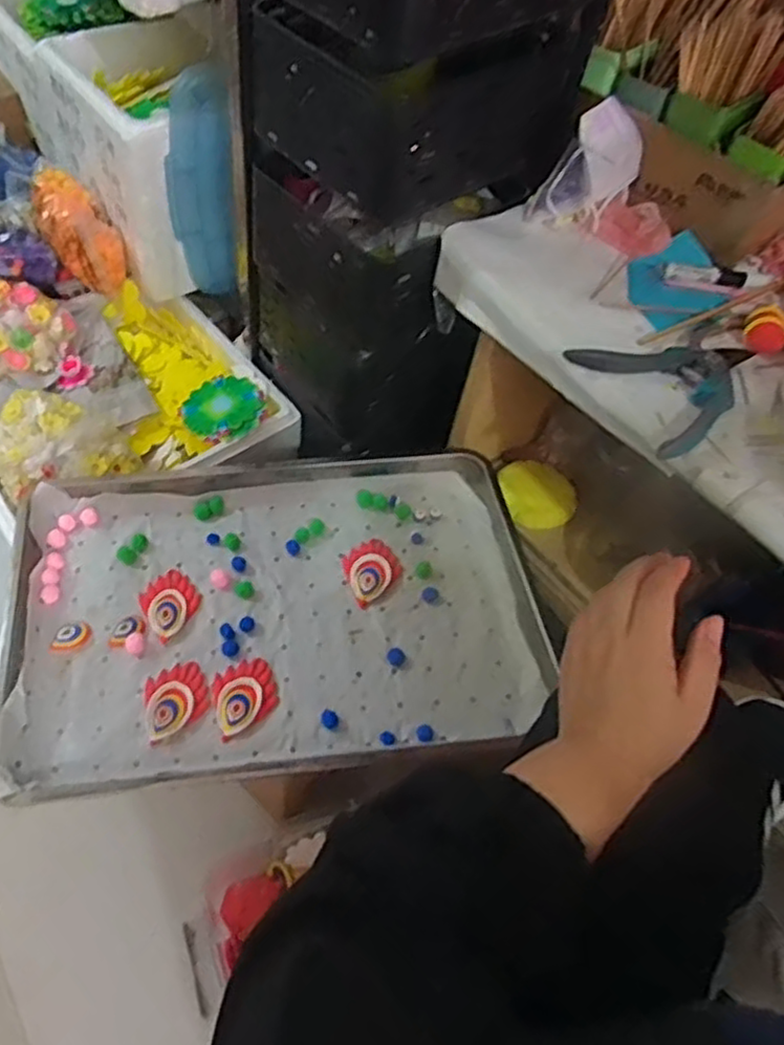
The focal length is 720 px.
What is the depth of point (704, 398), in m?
0.68
